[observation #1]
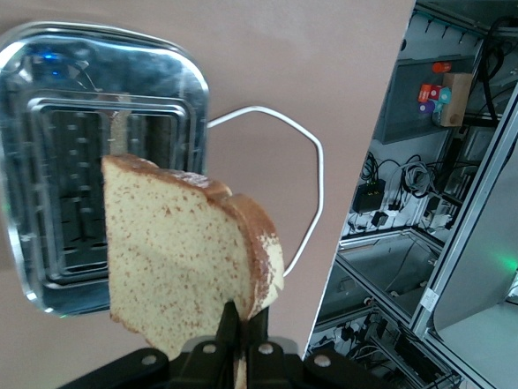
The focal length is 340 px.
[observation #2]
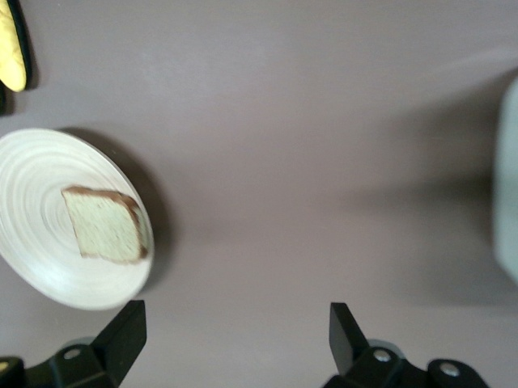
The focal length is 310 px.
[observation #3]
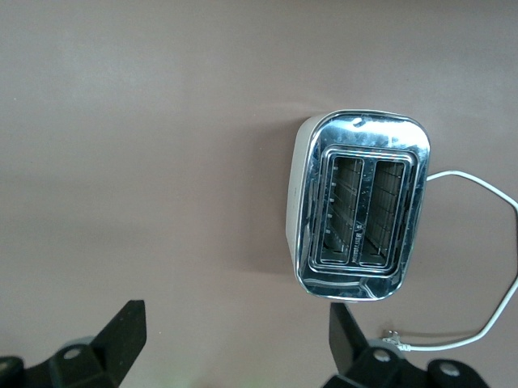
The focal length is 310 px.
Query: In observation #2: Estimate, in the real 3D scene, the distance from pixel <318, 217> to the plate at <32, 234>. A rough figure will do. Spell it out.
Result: Nineteen inches
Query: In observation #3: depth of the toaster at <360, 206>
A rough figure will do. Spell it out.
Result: Fifteen inches
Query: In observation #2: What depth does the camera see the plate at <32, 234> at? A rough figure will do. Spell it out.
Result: Twenty inches
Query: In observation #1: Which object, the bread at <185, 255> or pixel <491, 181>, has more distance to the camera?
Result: Pixel <491, 181>
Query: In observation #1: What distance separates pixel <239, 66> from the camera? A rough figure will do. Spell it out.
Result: Nineteen inches
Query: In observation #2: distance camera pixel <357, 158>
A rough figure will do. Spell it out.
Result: Fifteen inches
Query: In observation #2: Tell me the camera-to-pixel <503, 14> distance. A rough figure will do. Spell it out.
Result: Twelve inches
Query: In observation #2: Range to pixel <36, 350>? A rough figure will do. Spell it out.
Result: Twenty-six inches
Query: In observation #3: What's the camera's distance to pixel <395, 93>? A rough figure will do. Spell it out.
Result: Twenty-one inches
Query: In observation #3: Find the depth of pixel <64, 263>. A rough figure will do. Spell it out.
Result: Twenty-four inches
